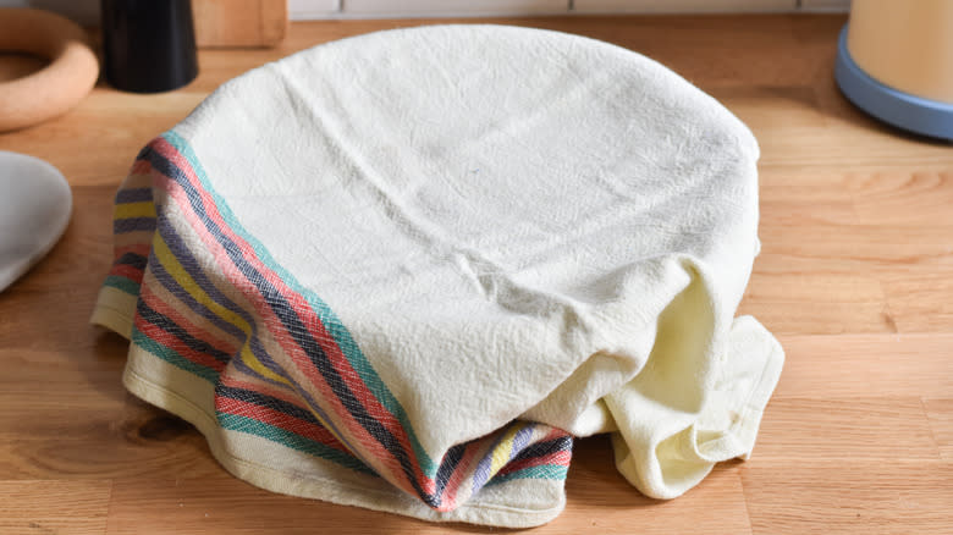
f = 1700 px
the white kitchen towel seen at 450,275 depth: 0.818 m
